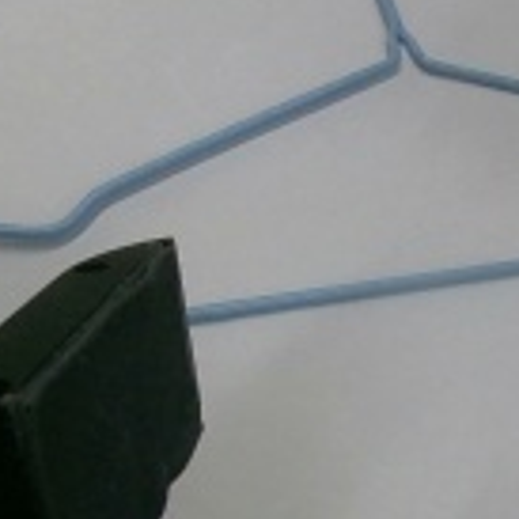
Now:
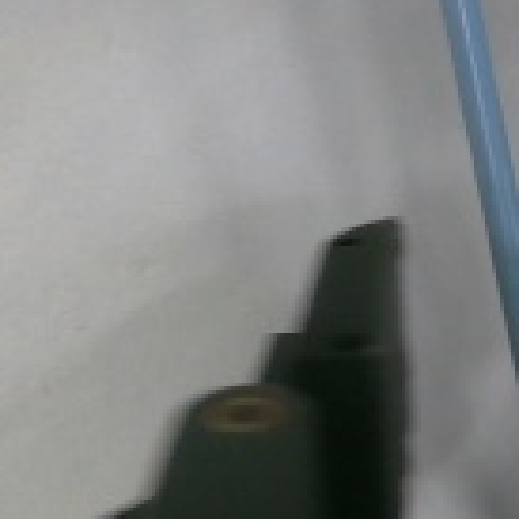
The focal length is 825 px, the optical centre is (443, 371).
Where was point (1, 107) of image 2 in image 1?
[515, 237]
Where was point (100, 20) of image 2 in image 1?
out of view
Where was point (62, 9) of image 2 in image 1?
out of view
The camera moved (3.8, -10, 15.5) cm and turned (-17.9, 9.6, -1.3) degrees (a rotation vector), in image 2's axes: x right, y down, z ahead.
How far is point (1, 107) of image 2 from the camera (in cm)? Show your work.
Same point in image 1: (515, 237)
Lens distortion: small
Without the rotation = (515, 237) rotated by (17.9, -9.6, 1.3) degrees = (382, -52)
Shift in x = 382 − 1 = 381 px
Pixels from centre = 382 − 443 = -61 px
Depth = (focal length × move right − pixels from centre × move ahead) / shift = (825 × 3.8 − (-61) × 15.5) / 381 = (3135 − (-945.5)) / 381 = 4080.5 / 381 = 10.7 cm
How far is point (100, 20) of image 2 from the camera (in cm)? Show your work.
Same point in image 1: out of view, so can't triangulate
Estimated depth ≈ 11.2 cm
